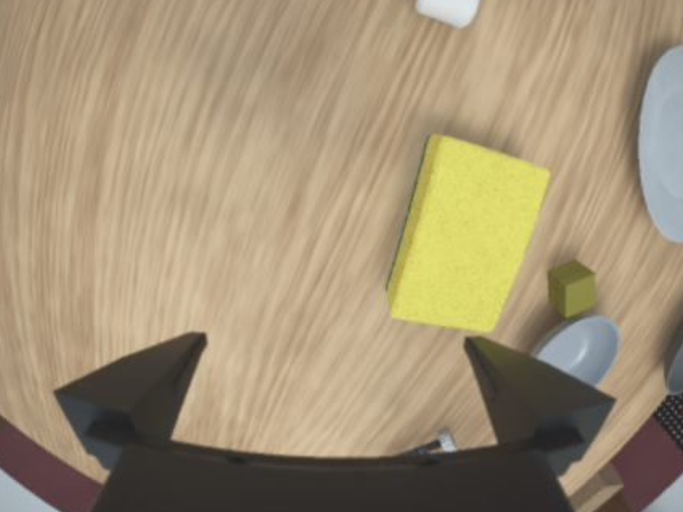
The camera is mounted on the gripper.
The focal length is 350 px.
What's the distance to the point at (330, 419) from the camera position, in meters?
0.287
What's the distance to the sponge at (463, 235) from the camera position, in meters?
0.186
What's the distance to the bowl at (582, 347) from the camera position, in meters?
0.256
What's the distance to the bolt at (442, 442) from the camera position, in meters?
0.274
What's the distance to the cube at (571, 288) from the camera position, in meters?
0.207
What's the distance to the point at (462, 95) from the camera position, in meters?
0.191
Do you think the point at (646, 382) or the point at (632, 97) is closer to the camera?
point at (632, 97)
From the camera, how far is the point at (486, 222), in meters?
0.183
